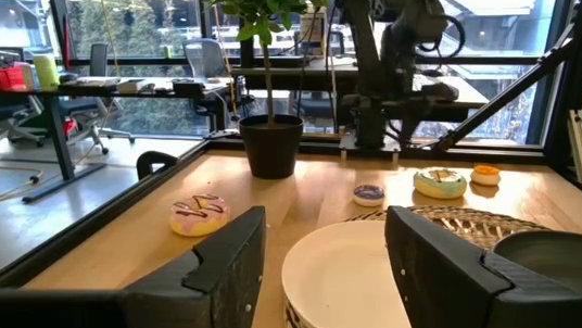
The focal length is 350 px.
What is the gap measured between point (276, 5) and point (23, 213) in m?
2.393

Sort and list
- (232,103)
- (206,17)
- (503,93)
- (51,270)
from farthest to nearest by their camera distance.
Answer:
(206,17) > (232,103) > (503,93) > (51,270)

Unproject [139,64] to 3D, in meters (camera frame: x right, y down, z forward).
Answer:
(-1.318, -0.866, 3.069)

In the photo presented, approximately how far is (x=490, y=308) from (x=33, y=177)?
10.720 feet

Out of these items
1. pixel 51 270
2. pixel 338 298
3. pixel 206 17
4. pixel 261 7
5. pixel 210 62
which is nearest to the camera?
pixel 338 298

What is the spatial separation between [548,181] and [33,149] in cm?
402.0

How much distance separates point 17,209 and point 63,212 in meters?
0.314

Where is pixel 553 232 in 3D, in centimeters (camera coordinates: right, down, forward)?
(27.6, 7.3, 36.2)

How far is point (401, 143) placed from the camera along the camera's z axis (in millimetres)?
713

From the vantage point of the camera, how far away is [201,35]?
313.9 centimetres

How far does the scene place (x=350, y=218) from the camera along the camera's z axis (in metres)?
0.465

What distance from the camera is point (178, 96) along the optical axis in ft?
6.121

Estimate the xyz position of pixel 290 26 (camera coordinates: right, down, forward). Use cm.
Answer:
(-0.1, -20.2, 51.4)

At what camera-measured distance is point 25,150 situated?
333.2 centimetres

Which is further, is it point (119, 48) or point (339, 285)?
point (119, 48)

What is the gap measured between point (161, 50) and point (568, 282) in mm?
3426

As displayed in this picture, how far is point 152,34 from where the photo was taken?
10.432 ft

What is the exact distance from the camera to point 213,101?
6.693ft

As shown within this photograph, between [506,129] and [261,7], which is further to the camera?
[506,129]

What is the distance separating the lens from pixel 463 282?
2.62 inches

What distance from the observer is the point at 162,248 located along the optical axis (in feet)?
1.353

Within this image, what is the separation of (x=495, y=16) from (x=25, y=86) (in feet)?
10.988

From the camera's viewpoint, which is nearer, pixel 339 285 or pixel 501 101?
pixel 339 285
